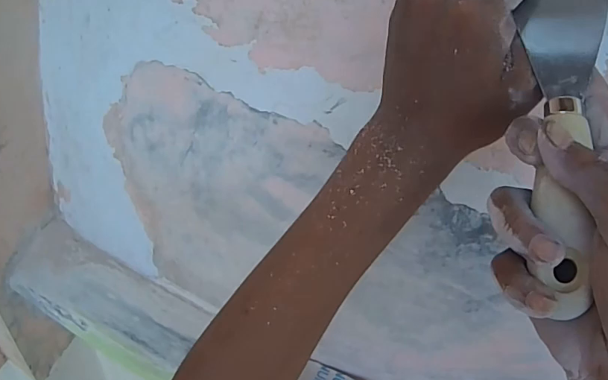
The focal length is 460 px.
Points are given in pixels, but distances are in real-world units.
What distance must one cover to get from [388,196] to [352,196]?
2.0 centimetres

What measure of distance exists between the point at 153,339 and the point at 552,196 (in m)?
0.423

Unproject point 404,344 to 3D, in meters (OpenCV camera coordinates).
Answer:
(0.092, 0.149, 0.413)

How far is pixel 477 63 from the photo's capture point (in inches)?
7.20

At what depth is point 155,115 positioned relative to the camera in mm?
382

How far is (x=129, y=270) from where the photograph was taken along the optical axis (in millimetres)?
518

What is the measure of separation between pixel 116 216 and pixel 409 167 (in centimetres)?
37.2

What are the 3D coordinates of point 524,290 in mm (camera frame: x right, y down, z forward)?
(79, 37, 150)

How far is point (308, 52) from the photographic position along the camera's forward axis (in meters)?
0.300

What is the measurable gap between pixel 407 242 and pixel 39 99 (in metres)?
0.400

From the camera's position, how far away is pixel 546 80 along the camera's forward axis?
0.175m

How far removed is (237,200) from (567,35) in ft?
0.963

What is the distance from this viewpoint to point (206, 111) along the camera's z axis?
0.359m

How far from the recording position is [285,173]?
14.22 inches

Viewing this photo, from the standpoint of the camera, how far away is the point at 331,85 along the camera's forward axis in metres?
0.306

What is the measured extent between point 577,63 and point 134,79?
0.338 metres

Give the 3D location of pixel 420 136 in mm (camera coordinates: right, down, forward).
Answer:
(55, -25, 213)

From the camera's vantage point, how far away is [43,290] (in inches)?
18.15
